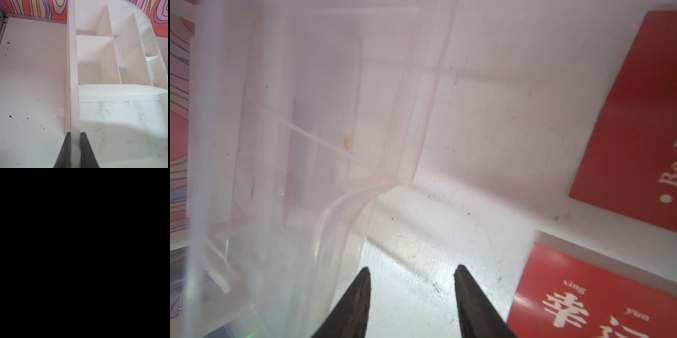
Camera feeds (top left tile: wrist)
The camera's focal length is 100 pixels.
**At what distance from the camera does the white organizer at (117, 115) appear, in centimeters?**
16.5 cm

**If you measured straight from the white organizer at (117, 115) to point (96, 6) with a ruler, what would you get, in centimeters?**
17.2 cm

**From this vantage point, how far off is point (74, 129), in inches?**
3.4 in

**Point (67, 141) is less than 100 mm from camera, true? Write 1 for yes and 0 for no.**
1

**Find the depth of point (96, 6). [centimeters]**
16.6 cm

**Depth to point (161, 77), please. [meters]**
0.181 m

